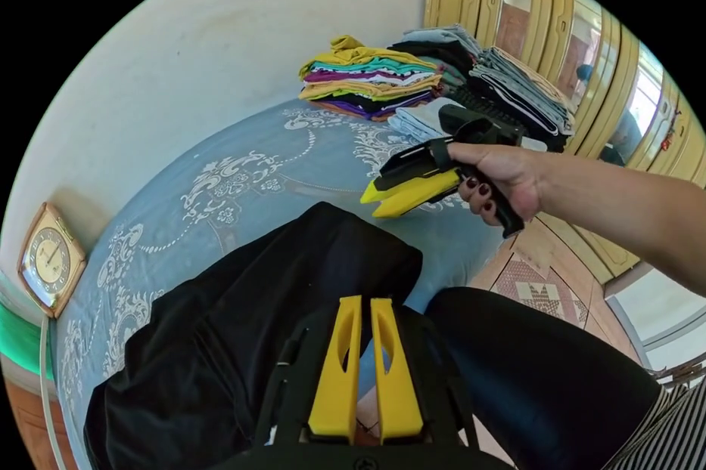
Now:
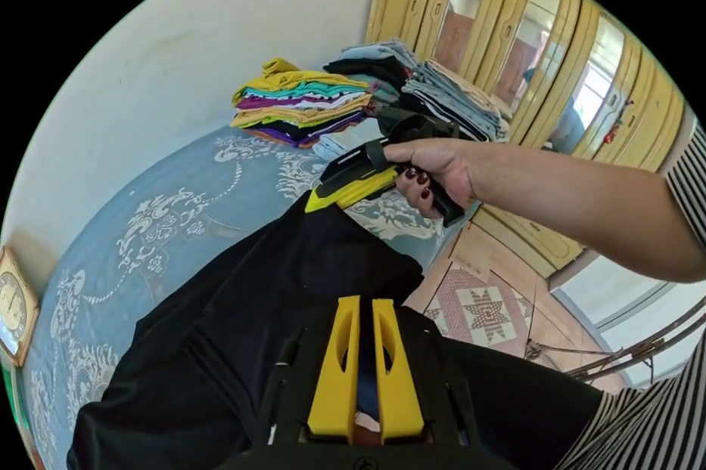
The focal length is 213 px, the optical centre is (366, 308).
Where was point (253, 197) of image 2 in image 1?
[331, 160]
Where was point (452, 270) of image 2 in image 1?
[512, 261]
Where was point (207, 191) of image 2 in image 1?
[280, 154]
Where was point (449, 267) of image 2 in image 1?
[509, 257]
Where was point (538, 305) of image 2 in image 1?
[592, 311]
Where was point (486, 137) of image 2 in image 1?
[555, 127]
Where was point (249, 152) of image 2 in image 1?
[320, 122]
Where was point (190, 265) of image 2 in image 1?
[265, 217]
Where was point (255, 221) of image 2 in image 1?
[335, 181]
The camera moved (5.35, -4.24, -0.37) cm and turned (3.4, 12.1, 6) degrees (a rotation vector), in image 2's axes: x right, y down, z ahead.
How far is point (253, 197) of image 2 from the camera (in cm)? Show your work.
In image 1: (331, 160)
Lens distortion: too large to triangulate
Estimated depth ≈ 38.7 cm
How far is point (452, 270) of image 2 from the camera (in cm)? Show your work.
In image 1: (512, 261)
Lens distortion: too large to triangulate
Estimated depth ≈ 110.3 cm
